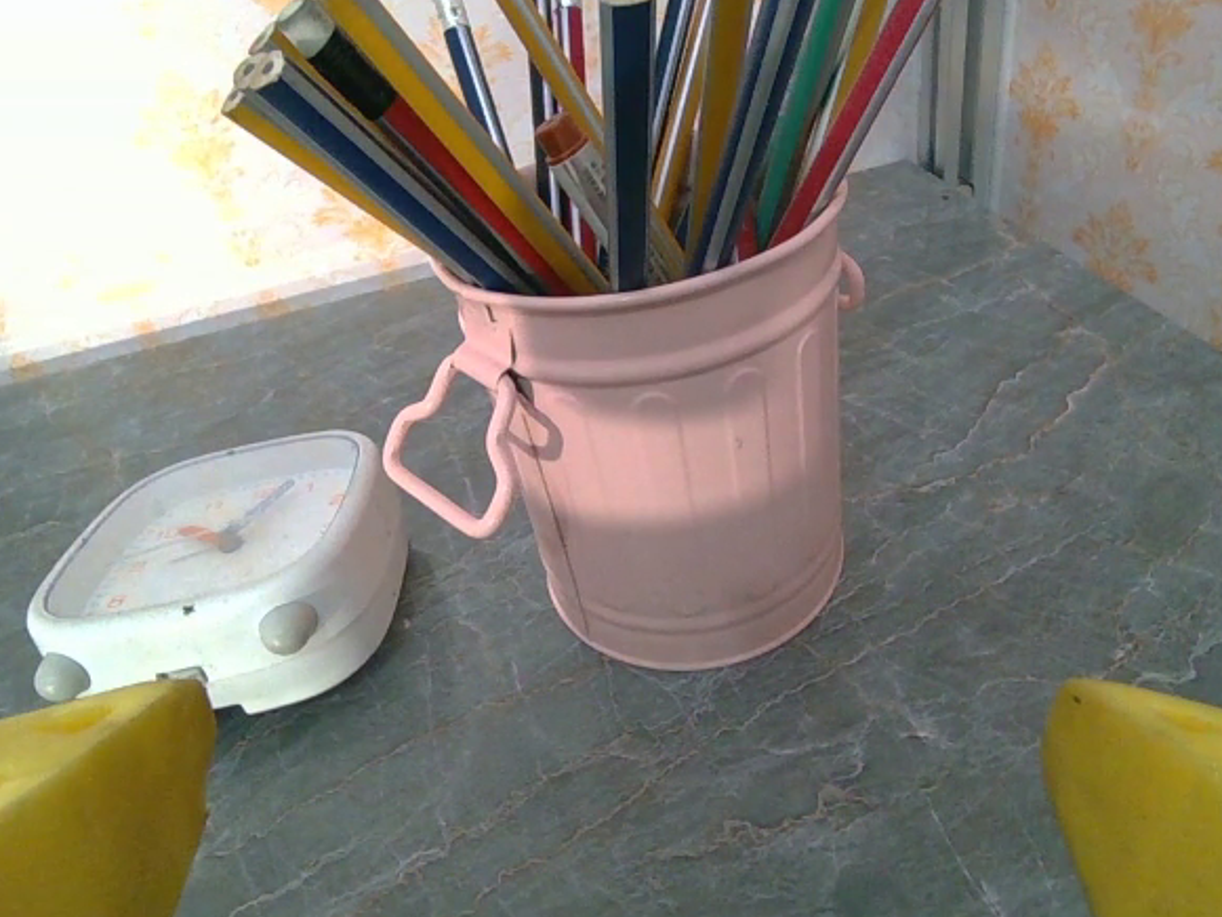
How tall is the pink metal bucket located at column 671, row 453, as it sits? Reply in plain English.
In this pose, the height of the pink metal bucket located at column 671, row 453 is 113 mm.
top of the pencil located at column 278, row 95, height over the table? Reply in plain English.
The top of the pencil located at column 278, row 95 is 165 mm above the table.
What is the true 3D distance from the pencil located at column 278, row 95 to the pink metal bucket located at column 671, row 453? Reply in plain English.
The real-world distance between the pencil located at column 278, row 95 and the pink metal bucket located at column 671, row 453 is approximately 99 mm.
